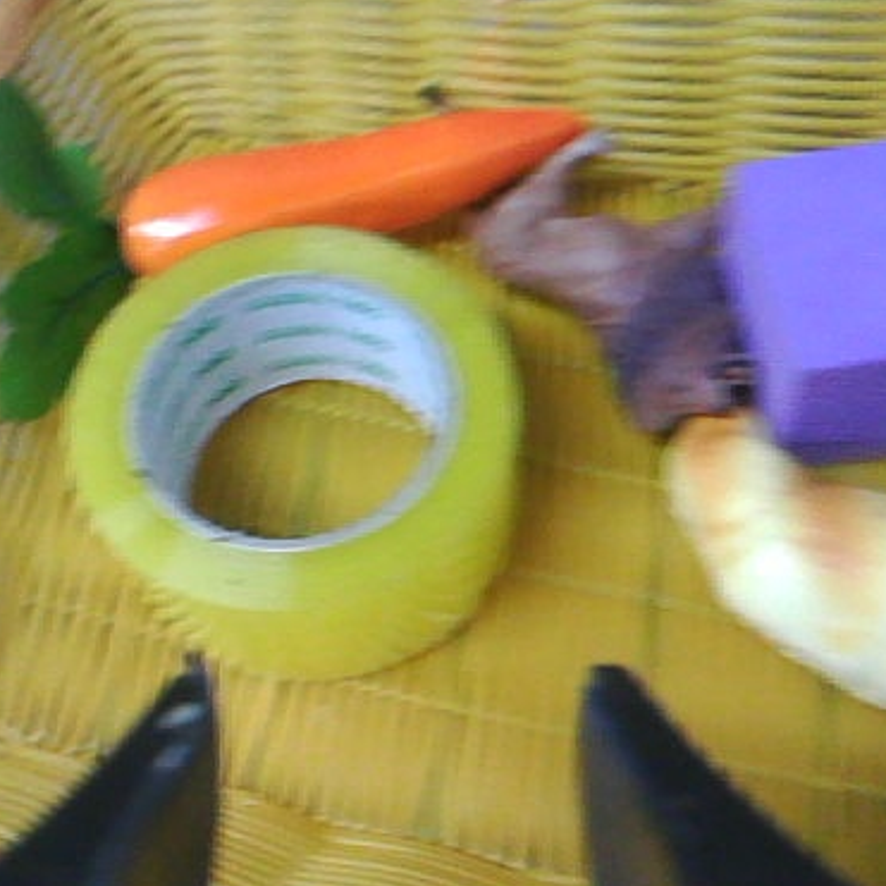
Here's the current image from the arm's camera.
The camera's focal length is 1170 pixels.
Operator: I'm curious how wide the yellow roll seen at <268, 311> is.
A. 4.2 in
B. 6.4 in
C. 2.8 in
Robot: A
